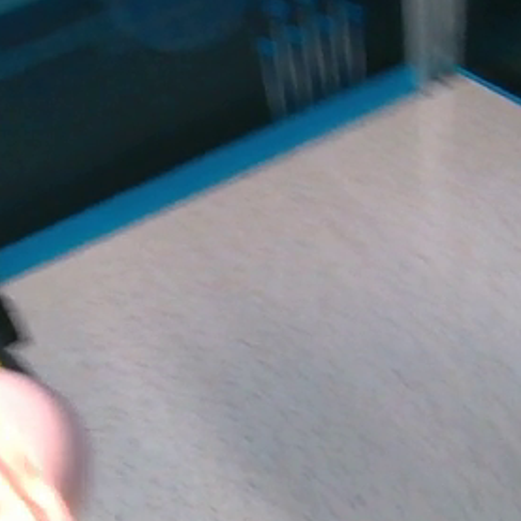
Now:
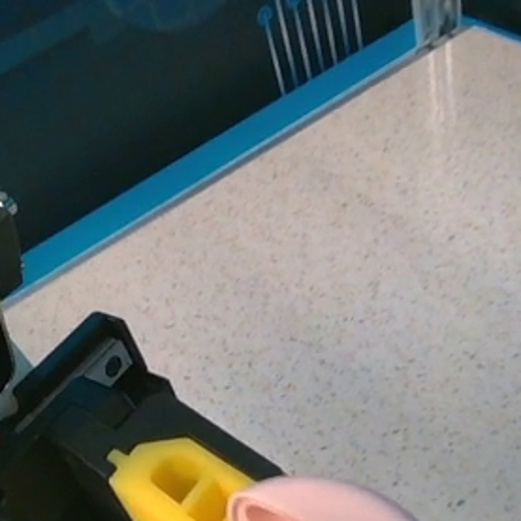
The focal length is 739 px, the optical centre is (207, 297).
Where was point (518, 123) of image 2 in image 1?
[486, 169]
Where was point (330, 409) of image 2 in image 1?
[262, 406]
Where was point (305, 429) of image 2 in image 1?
[237, 421]
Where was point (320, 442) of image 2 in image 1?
[248, 434]
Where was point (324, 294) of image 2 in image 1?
[278, 304]
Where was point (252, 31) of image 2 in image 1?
[255, 60]
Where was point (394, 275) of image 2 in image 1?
[344, 294]
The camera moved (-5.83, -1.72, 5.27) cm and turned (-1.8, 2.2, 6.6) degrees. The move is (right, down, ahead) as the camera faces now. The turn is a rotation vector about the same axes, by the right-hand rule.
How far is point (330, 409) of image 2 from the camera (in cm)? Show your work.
Same point in image 1: (262, 406)
Lens distortion: small
With the camera's turn undone = (262, 406) rotated by (1.8, -2.2, -6.6) degrees = (244, 377)
Parallax in x = 244 - 330 = -86 px
Pixels from centre = 244 - 207 = 37 px
Depth = (focal length * move right - pixels from centre * move ahead) / parallax = (739 * (-5.83) - 37 * 5.27) / (-86) = (-4308.37 - 194.99) / (-86) = -4503.36 / (-86) = 52.4 cm
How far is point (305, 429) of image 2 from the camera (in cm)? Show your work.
Same point in image 1: (237, 421)
Lens distortion: small
With the camera's turn undone = (237, 421) rotated by (1.8, -2.2, -6.6) degrees = (221, 395)
Parallax in x = 221 - 305 = -84 px
Pixels from centre = 221 - 207 = 14 px
Depth = (focal length * move right - pixels from centre * move ahead) / parallax = (739 * (-5.83) - 14 * 5.27) / (-84) = (-4308.37 - 73.78) / (-84) = -4382.15 / (-84) = 52.2 cm
